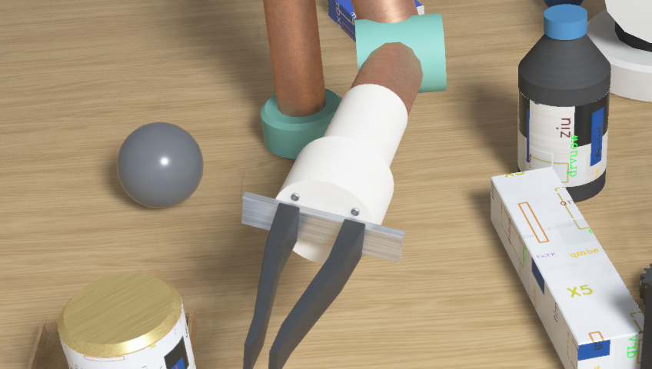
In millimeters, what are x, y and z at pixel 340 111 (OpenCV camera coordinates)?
(9, -44, 690)

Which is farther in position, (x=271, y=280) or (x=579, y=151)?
(x=579, y=151)

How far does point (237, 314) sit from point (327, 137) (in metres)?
0.185

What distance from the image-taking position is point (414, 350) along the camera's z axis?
2.406 ft

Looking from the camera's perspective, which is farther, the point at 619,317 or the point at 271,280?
the point at 619,317

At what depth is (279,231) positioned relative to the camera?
1.990 feet

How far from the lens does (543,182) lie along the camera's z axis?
80.7 centimetres

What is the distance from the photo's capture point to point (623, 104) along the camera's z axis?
0.959 m

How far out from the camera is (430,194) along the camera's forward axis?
87.6cm

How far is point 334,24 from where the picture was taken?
1.138 m

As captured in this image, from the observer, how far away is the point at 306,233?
2.071ft

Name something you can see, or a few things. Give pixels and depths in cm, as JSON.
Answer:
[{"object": "bottle", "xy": [565, 104], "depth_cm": 80.4}]

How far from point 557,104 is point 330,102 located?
0.681 feet

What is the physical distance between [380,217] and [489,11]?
54.7cm

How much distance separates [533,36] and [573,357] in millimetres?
465

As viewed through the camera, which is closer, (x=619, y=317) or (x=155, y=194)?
(x=619, y=317)

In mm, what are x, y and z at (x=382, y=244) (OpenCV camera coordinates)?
(31, 32, 620)

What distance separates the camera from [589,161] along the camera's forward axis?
83.3 cm
